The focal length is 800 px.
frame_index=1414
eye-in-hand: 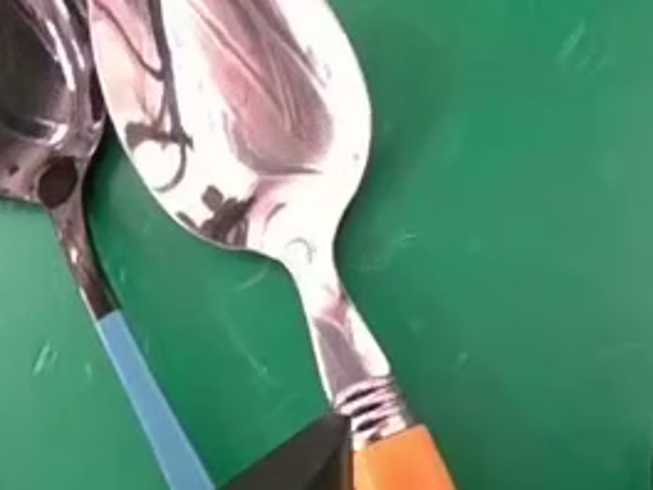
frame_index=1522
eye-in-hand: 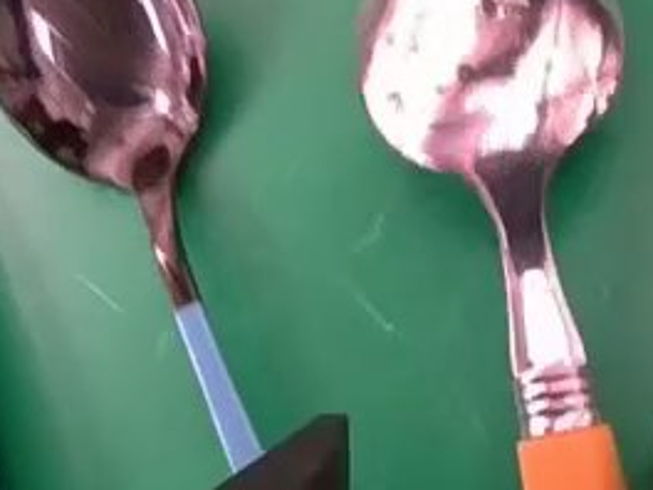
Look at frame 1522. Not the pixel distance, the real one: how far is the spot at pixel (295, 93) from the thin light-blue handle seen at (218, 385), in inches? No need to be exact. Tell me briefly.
Somewhere around 2 inches.

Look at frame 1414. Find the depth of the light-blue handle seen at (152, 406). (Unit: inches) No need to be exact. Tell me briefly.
Somewhere near 5 inches.

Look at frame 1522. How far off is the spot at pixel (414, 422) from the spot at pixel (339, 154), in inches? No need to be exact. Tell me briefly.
Just about 2 inches.

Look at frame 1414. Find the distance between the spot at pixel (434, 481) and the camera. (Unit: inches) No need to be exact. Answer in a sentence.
It's 4 inches away.

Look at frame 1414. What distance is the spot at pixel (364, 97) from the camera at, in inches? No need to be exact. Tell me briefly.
Roughly 5 inches from the viewpoint.

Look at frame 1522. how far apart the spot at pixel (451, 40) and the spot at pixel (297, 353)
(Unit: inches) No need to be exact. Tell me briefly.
Somewhere around 2 inches.

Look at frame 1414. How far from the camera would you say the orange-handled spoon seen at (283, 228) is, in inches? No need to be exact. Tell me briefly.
5 inches from the camera.

